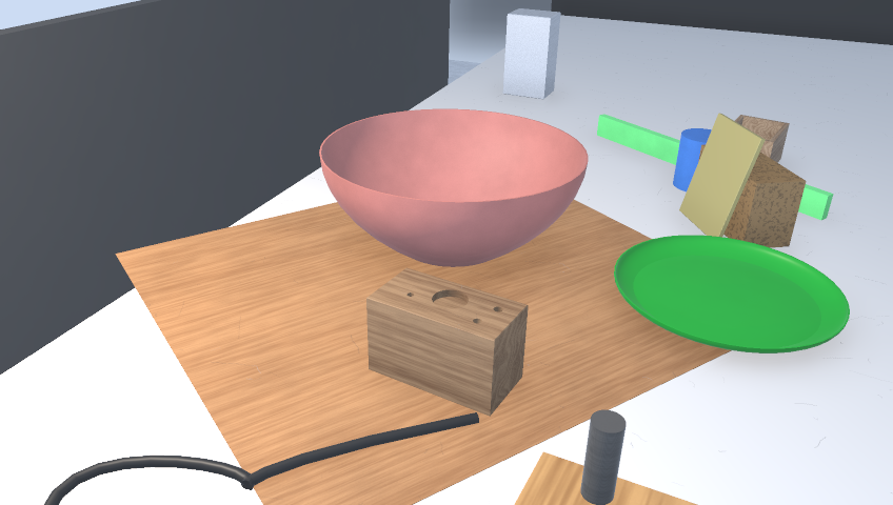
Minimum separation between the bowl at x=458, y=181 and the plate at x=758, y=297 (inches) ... 2.2
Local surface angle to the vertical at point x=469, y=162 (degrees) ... 38
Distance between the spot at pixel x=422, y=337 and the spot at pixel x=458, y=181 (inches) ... 11.1
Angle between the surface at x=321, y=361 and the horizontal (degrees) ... 0
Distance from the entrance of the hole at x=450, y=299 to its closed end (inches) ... 0.2
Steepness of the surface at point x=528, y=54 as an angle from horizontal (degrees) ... 90
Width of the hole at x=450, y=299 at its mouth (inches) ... 0.9
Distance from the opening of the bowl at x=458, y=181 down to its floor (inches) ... 3.0
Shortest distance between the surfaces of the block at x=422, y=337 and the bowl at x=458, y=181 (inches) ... 1.8
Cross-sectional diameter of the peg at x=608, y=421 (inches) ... 0.6
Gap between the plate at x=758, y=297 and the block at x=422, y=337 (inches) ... 4.2
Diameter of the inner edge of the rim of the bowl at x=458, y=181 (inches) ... 8.4
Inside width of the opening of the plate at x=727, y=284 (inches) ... 6.5
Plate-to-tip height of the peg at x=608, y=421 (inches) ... 1.7
